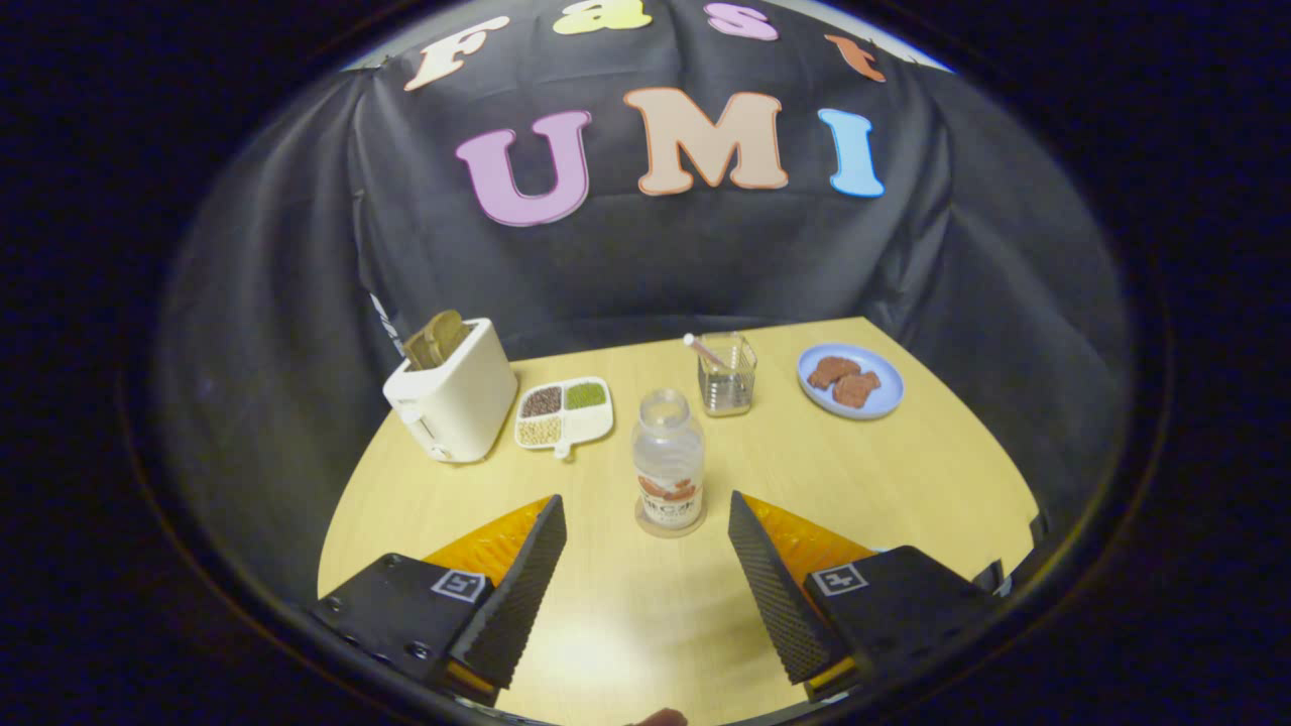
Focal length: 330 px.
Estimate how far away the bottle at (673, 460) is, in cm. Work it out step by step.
Physical size ≈ 5.9 cm
Opposite edges: (632, 460), (704, 460)
Size in the image = 704 − 632 = 72 px
Distance = focal length × physical size ÷ size in the image = 330 × 5.9 ÷ 72 = 27.0 cm
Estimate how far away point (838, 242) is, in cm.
66.4
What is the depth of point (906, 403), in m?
0.448
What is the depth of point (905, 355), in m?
0.564
